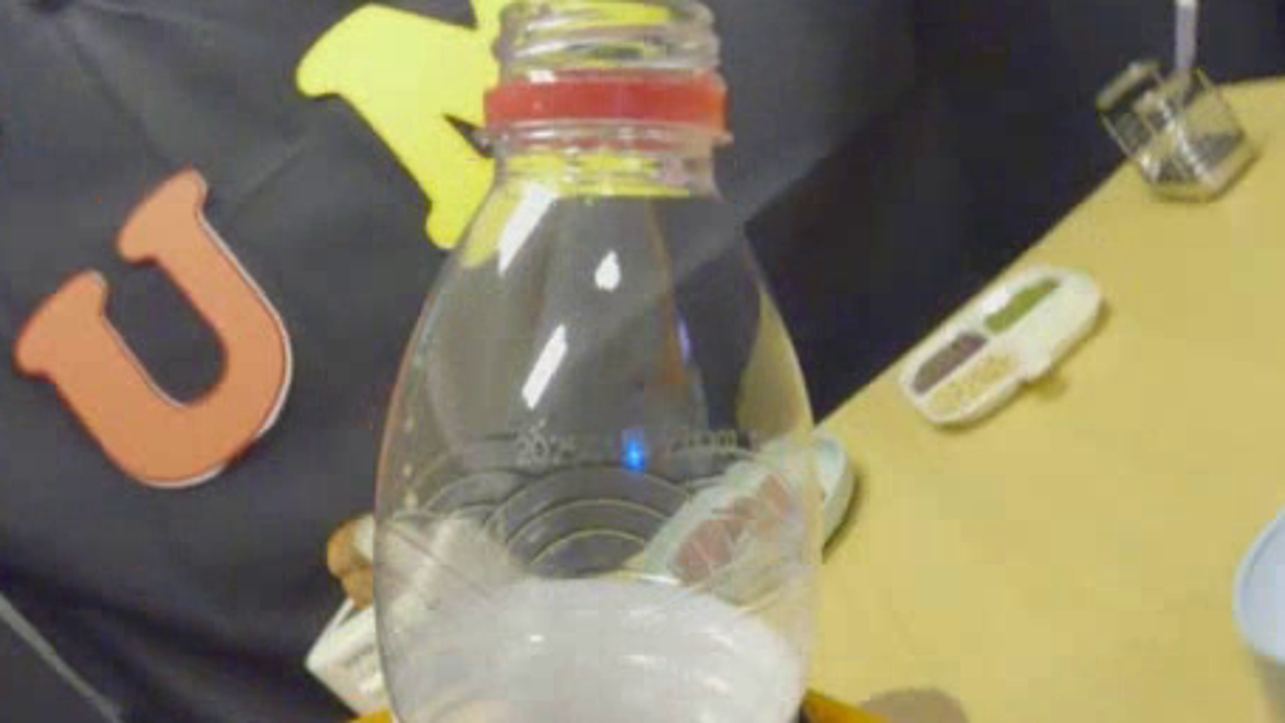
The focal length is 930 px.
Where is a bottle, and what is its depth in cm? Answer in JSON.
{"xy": [597, 475], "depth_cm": 9.8}
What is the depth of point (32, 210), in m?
0.930
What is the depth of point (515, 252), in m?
0.103
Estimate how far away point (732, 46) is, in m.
0.837
